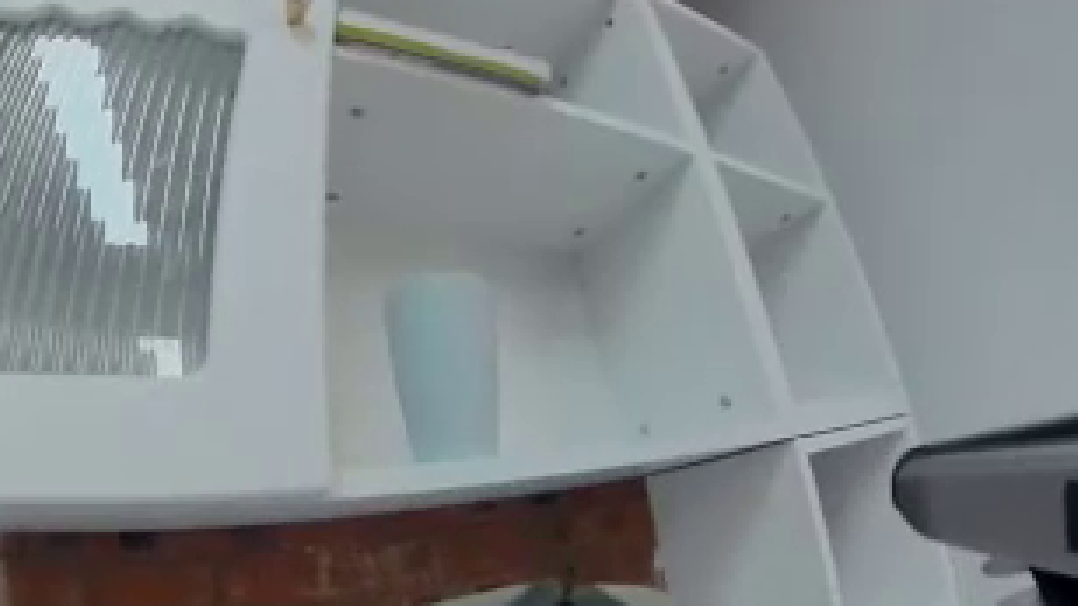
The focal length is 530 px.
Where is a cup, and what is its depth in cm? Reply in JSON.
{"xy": [442, 369], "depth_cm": 32.5}
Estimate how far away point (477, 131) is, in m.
0.467
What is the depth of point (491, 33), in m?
0.694
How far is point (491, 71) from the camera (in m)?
0.420
